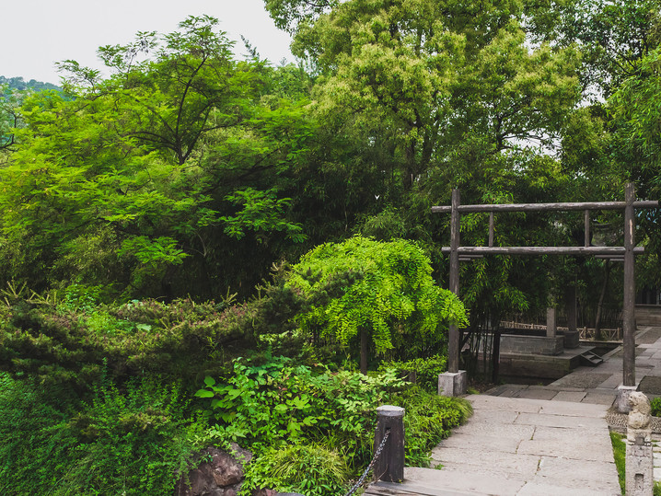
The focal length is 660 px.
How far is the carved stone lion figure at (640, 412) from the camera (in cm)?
592.2
